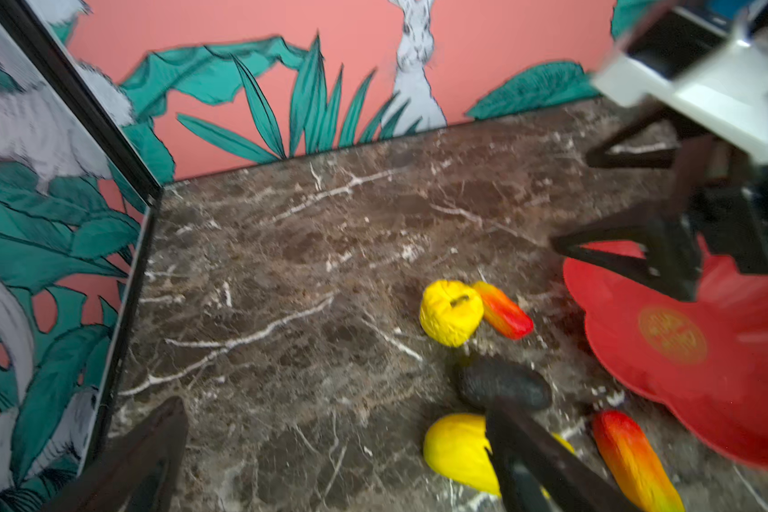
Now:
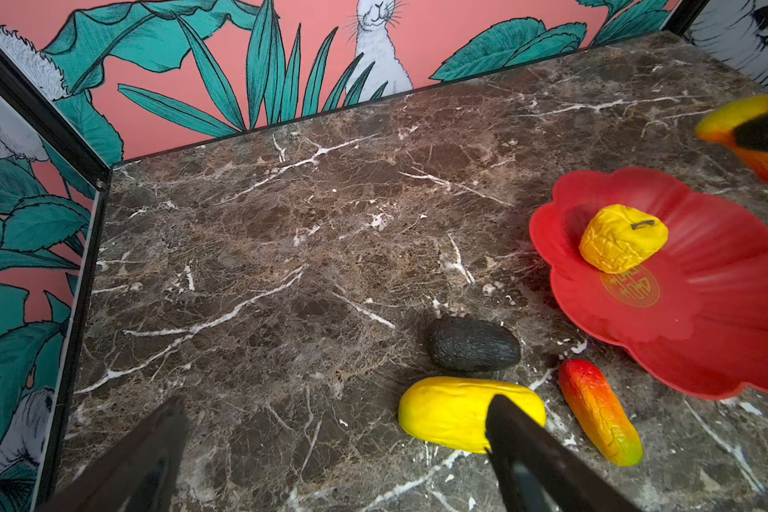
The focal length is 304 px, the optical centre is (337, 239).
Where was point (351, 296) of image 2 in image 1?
[379, 325]
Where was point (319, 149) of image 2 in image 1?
[354, 179]
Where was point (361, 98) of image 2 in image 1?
[396, 132]
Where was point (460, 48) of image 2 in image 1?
[495, 88]
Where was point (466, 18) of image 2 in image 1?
[502, 61]
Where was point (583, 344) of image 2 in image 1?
[620, 395]
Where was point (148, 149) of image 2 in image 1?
[196, 171]
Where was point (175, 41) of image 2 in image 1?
[230, 78]
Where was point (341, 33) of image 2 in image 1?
[380, 72]
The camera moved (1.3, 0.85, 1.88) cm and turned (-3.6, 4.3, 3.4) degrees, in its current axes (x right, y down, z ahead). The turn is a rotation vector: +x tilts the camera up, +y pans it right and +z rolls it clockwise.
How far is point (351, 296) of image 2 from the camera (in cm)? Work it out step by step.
Same point in image 1: (379, 325)
Lens distortion: small
Corrected for the turn = (379, 325) rotated by (3.6, -4.3, -3.4) degrees = (360, 302)
Disparity in x = 360 − 351 = 9 px, too small to triangulate
Depth by eye ≈ 37.6 cm
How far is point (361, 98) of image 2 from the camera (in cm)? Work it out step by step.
Same point in image 1: (396, 132)
Lens distortion: small, but non-square pixels can throw off triangulation
Depth by eye ≈ 56.9 cm
